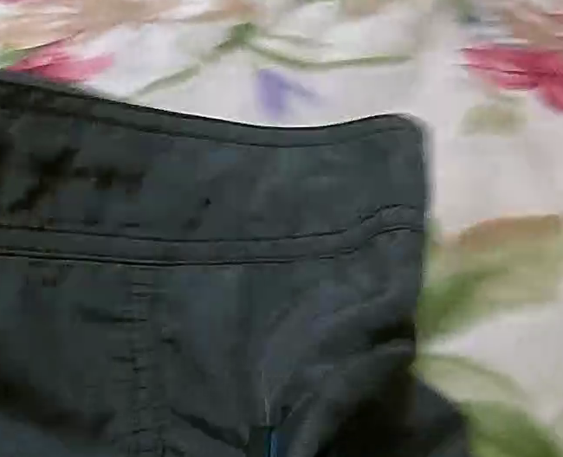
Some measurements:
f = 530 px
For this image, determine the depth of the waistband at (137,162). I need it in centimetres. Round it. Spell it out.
twenty-four centimetres
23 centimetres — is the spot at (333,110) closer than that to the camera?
no
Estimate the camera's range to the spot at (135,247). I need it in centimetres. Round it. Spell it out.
twenty-two centimetres
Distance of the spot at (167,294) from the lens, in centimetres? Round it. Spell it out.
twenty-one centimetres
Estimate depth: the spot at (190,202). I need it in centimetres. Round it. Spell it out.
twenty-four centimetres
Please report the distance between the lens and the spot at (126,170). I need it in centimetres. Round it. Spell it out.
twenty-three centimetres
